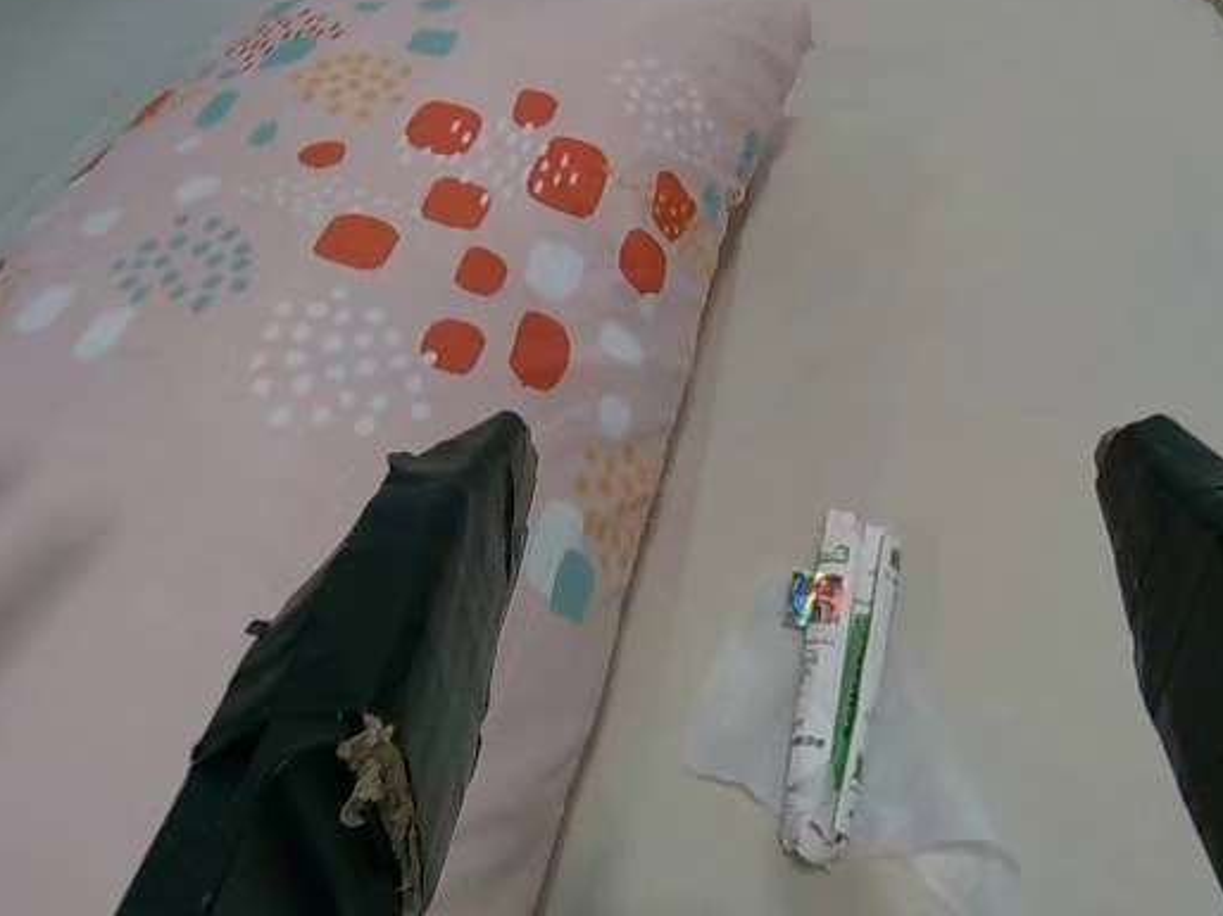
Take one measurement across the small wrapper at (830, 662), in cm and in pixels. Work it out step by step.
Real span ≈ 14.4 cm
Edges: (795, 856), (857, 517)
Span in pixels = sqrt((857 - 795)^2 + (856 - 517)^2) = 345 px
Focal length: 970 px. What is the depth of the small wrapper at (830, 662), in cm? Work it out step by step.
Depth = focal length * real span / span in pixels = 970 * 14.4 / 345 = 40.5 cm
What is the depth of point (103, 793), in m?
0.25
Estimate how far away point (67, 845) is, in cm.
24.1
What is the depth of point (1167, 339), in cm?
51.2
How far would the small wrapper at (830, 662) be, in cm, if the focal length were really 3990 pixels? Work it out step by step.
Depth = focal length * real span / span in pixels = 3990 * 14.4 / 345 = 166.5 cm
